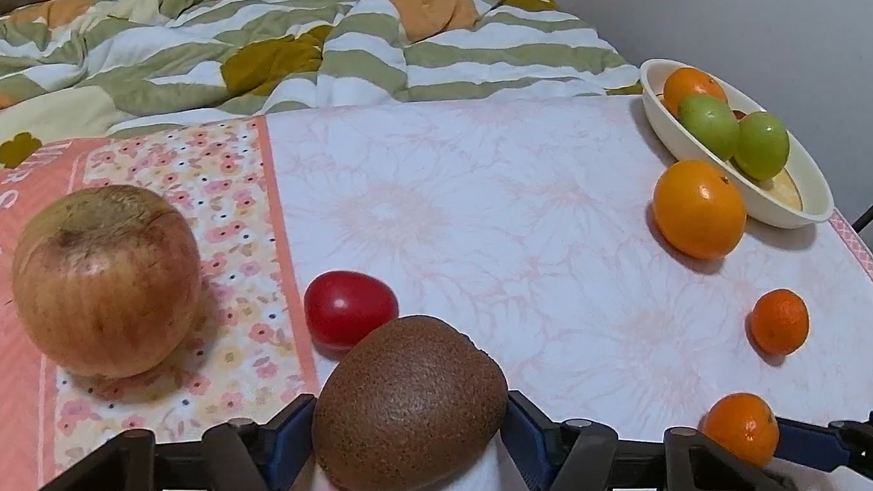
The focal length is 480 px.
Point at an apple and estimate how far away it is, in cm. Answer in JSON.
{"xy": [704, 115], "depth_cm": 26.6}
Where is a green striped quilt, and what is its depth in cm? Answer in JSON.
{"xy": [184, 40], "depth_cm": 61.6}
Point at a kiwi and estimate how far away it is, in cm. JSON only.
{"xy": [412, 402], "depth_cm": 12.9}
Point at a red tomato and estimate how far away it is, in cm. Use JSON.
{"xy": [345, 303], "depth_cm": 16.7}
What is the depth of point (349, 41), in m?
0.605
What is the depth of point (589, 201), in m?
0.256
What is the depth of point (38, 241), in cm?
11.6
